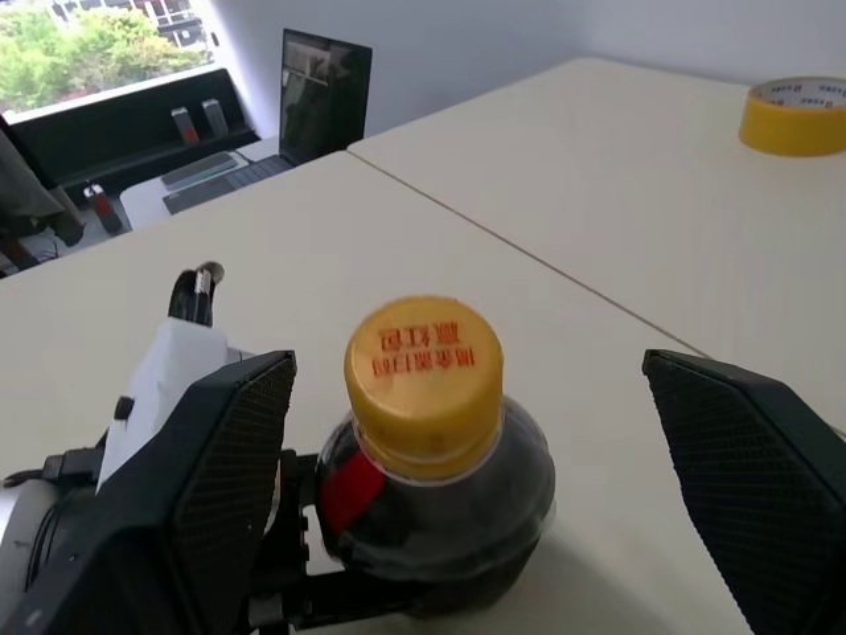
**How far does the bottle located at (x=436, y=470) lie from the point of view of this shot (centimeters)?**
10.4

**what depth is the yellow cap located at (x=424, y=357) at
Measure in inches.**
3.9

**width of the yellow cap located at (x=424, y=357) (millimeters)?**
28

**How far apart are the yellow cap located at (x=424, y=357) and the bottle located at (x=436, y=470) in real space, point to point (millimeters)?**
24

